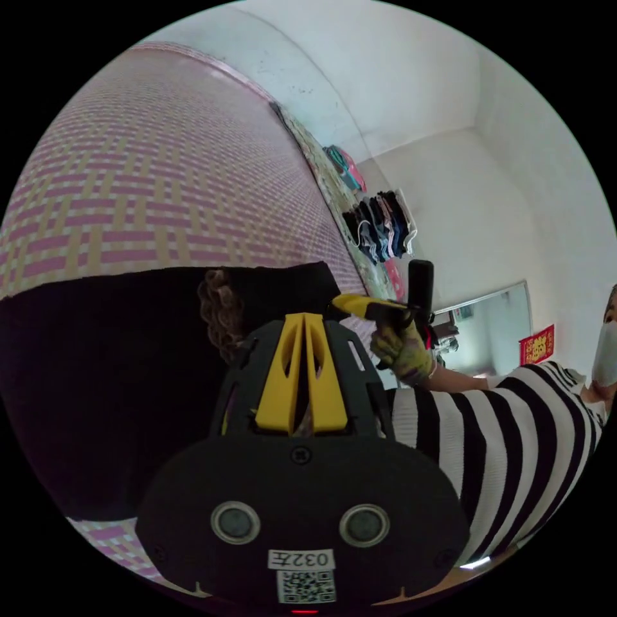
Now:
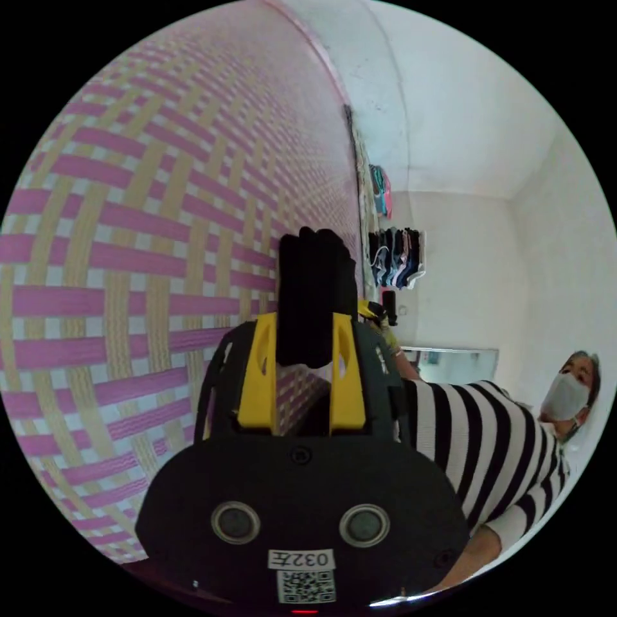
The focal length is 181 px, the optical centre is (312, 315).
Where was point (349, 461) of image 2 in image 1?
on the gripper
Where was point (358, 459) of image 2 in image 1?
on the gripper
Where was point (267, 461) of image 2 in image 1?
on the gripper
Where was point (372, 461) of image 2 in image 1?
on the gripper
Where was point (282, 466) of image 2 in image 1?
on the gripper
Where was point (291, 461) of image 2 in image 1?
on the gripper
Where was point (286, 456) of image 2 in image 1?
on the gripper
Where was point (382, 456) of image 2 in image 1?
on the gripper
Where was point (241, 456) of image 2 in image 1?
on the gripper
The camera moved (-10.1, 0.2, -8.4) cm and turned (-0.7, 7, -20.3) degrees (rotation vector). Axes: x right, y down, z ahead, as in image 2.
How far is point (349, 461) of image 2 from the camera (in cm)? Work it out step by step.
In image 1: it moves with the camera, so can't triangulate
Estimated depth ≈ 4.5 cm
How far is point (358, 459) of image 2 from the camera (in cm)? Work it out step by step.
In image 1: it moves with the camera, so can't triangulate
Estimated depth ≈ 4.5 cm
